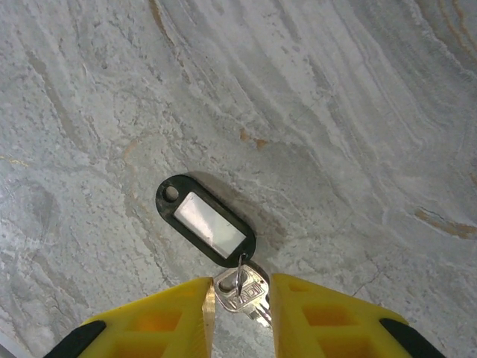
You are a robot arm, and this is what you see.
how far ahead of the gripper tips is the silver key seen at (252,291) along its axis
2.6 centimetres in the pointing direction.
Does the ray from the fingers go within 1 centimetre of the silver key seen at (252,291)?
No.
